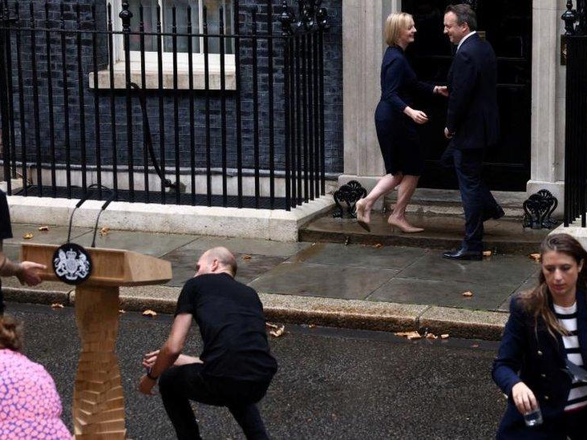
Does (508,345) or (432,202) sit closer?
(508,345)

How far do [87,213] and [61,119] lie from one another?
1573 mm

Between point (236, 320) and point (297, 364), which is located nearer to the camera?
point (236, 320)

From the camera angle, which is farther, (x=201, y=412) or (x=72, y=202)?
(x=72, y=202)

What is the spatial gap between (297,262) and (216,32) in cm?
297

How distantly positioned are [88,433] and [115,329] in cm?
48

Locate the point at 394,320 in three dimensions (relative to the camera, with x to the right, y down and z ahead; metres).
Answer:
(0.64, 0.64, 8.56)

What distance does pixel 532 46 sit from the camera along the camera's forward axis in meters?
10.9

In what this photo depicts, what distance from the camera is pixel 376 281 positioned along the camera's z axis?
953 centimetres

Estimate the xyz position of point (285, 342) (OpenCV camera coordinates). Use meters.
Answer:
(-0.05, 0.77, 8.41)

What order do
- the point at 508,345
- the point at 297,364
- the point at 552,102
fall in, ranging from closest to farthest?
1. the point at 508,345
2. the point at 297,364
3. the point at 552,102

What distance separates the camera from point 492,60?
9.89 meters

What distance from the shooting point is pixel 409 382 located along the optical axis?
7526mm

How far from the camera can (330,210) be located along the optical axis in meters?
11.6

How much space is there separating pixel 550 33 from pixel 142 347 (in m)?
4.48

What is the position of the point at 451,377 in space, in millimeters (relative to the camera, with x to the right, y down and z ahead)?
(896, 894, 7588)

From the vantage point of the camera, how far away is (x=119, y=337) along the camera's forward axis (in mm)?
8565

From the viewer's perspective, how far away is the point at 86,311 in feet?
20.0

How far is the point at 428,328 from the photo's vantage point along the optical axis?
27.9 feet

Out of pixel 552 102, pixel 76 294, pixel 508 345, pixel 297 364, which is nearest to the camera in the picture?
pixel 508 345

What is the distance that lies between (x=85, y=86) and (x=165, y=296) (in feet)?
12.8

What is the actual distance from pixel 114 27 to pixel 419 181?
10.7 feet

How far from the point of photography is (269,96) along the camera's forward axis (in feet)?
35.6
